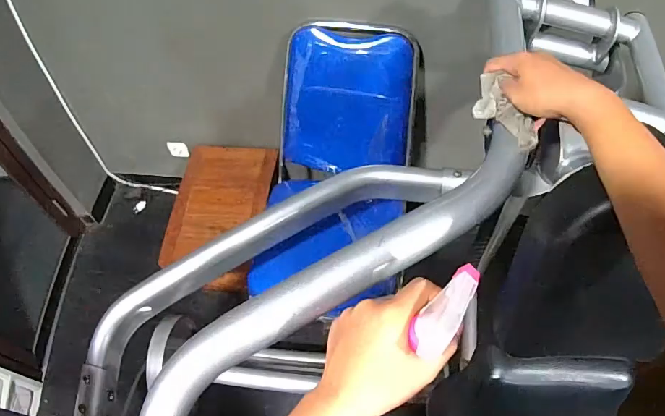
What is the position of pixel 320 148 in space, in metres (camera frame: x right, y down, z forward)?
(-0.035, -0.160, 1.201)

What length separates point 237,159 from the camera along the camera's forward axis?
1.443 m

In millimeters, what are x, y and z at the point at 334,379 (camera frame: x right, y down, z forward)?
(-1, 131, 325)

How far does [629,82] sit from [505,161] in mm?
345

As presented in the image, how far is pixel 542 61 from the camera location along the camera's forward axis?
1.223ft

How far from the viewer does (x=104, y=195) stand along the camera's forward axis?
173.2cm

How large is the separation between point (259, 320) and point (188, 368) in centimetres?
8.9

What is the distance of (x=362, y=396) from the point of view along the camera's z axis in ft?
1.021

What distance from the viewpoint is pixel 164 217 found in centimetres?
179.8

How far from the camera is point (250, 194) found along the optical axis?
54.45 inches

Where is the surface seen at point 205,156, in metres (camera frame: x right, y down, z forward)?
(-0.427, -0.178, 1.443)

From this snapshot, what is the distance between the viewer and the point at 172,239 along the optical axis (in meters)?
1.330

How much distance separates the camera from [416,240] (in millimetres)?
442

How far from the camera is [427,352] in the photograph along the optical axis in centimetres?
31.1
